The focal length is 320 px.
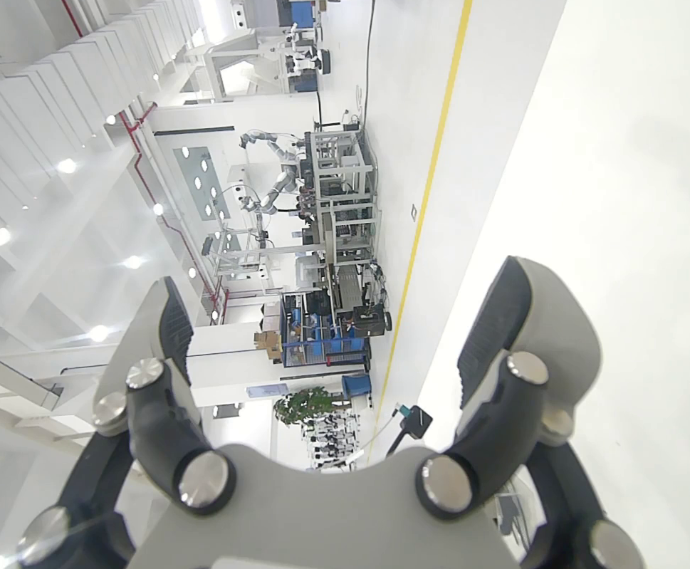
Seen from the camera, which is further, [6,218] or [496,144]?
[6,218]

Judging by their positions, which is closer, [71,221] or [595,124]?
[595,124]

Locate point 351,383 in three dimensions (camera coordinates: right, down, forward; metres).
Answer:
(0.099, 1.813, 6.164)

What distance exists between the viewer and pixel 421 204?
2638 mm

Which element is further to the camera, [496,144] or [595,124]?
[496,144]

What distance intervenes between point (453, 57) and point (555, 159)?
2024 mm

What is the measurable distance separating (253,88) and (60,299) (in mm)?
4727

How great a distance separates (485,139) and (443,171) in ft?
1.744

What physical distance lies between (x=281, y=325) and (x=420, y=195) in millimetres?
3881

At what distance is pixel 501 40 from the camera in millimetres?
1405

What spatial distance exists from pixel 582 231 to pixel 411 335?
3.168 metres

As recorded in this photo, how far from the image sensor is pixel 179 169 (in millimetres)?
5938

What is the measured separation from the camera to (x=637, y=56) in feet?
0.678

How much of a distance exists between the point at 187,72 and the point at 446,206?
5970 mm

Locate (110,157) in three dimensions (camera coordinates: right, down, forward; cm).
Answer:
(-361.4, -196.6, 452.0)

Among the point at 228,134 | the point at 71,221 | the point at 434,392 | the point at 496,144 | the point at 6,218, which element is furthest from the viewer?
the point at 228,134

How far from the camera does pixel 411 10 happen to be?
2272mm

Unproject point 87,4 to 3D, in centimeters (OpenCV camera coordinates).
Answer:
(-325.7, -354.9, 352.8)

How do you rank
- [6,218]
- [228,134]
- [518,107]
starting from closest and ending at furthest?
[518,107] → [6,218] → [228,134]

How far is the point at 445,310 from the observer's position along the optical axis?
7.974ft

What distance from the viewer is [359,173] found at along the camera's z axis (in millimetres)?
4046

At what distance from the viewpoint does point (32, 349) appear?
4203 mm

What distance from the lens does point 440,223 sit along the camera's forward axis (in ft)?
7.694
